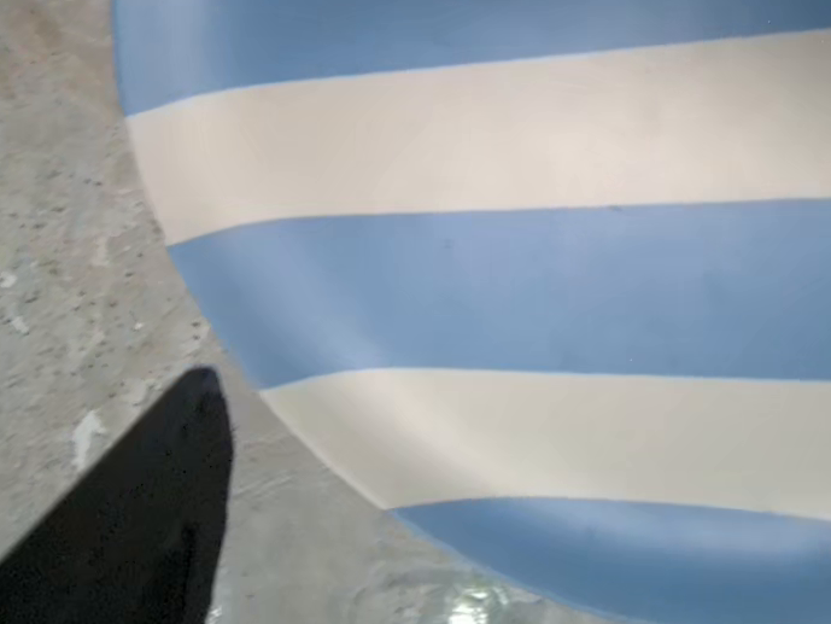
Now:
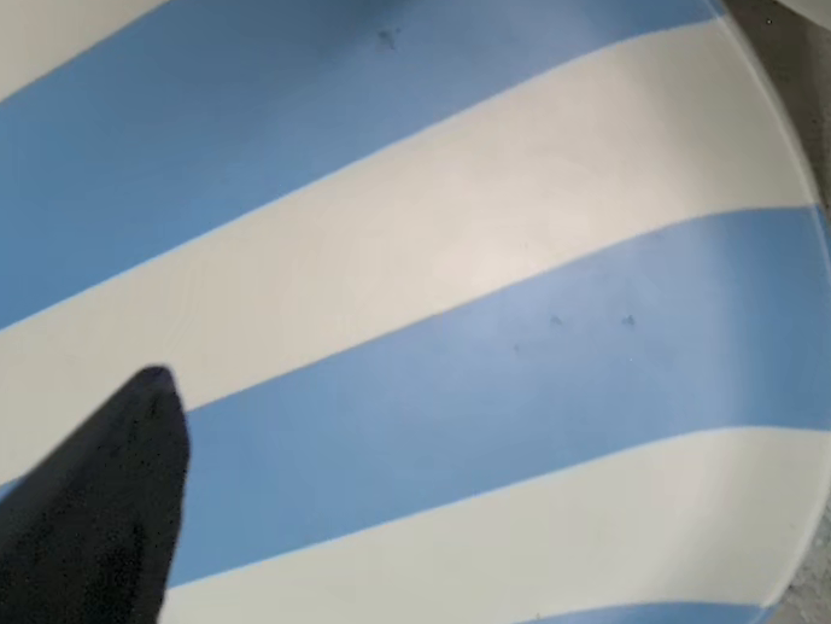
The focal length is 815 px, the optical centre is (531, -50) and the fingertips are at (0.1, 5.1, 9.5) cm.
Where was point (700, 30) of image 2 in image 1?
out of view
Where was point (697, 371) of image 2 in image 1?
out of view
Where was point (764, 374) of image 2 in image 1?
out of view
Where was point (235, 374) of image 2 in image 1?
[569, 191]
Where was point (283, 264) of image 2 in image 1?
[670, 103]
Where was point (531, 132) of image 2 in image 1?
out of view
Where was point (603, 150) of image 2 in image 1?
out of view
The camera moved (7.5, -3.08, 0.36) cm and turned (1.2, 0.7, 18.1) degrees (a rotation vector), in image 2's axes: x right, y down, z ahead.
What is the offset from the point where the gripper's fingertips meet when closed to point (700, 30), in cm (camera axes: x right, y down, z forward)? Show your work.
In image 1: out of view, so can't triangulate
Depth: about 11.8 cm
Right of the camera = (x - centre x) * depth / focal length = (700 - 531) * 11.8 / 815 = 2.4 cm
Down from the camera = (y - centre y) * depth / focal length = (30 - (-50)) * 11.8 / 815 = 1.2 cm
From the fingertips = (right, down, depth) - fingertips = (2.4, 1.2, 11.8) - (0.1, 5.1, 9.5) = (2.3, -3.9, 2.3) cm
Between the fingers? no
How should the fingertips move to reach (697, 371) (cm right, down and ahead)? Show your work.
In image 1: out of view, so can't triangulate
Depth: about 13.6 cm
Right of the camera: about 2.8 cm
Down from the camera: about 6.6 cm
From the fingertips = (right, down, depth) - fingertips = (2.8, 6.6, 13.6) - (0.1, 5.1, 9.5) = (2.7, 1.5, 4.1) cm
Between the fingers? no
